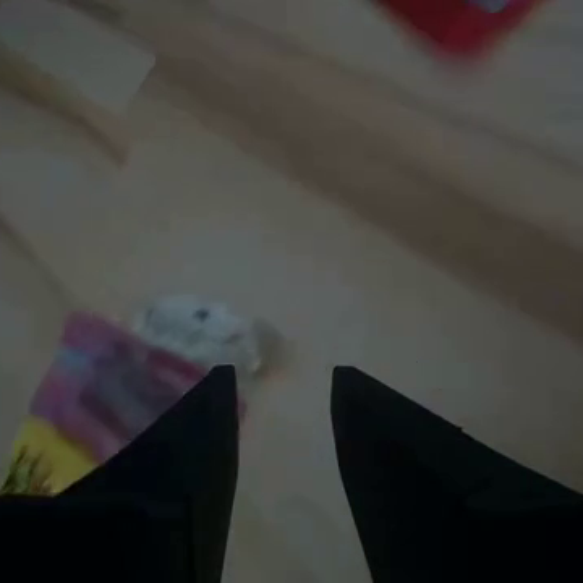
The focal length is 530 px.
does the gripper need to shift right to line up with the pink candy located at 114,389 -> no
How far forward, along the gripper's axis, is the pink candy located at 114,389 from the tips of the jaws? No need to be exact. Spell it out. -> twelve centimetres
by how far is the pink candy located at 114,389 above or below the gripper axis in the wrist cam image
No need to be exact. Spell it out. -> down: seven centimetres
